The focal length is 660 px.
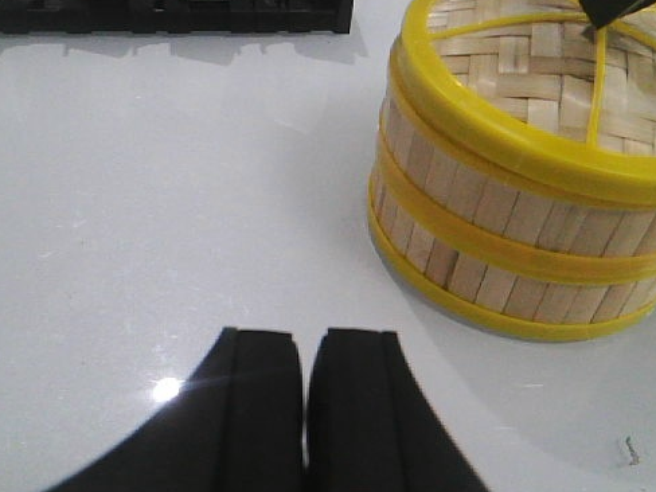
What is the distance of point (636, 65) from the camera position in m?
0.368

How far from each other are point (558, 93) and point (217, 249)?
0.770 ft

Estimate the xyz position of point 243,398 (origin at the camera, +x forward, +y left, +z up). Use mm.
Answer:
(93, 12, -21)

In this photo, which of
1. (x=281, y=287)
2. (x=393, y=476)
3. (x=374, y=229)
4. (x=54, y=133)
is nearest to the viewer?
(x=393, y=476)

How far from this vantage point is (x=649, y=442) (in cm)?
37.6

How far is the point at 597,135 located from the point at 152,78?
1.299ft

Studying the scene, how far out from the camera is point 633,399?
394mm

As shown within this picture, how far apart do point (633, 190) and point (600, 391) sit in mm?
132

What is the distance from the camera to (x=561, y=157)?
32.3 centimetres

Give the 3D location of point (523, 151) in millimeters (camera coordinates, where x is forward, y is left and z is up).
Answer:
(328, -96, 47)

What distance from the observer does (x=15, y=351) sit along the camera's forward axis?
1.238ft

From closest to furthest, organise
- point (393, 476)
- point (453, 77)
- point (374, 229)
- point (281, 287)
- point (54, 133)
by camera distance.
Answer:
point (393, 476), point (453, 77), point (281, 287), point (374, 229), point (54, 133)

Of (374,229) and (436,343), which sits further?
(374,229)

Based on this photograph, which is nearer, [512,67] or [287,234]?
[512,67]

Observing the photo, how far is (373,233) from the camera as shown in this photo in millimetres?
465

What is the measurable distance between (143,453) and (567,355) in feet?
1.237

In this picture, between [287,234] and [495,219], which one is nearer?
[495,219]

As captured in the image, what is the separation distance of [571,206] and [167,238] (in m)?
0.259

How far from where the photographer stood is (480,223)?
37.1 centimetres

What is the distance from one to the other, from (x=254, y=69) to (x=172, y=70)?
7.5 cm

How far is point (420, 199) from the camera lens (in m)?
0.397

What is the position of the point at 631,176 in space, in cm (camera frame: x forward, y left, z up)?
(32.1, -14.5, 3.3)

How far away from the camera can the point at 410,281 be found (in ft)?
1.432
